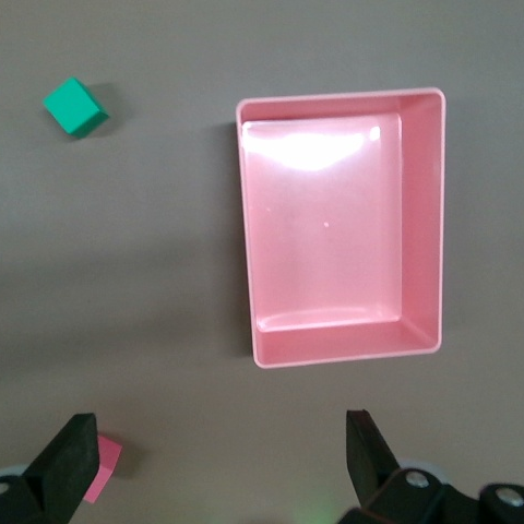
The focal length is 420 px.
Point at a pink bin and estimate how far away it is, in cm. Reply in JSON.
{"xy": [343, 169], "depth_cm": 58.6}
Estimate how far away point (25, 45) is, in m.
0.53
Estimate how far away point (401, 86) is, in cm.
57.2
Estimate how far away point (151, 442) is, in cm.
65.0
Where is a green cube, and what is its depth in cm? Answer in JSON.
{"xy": [71, 104], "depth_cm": 50.5}
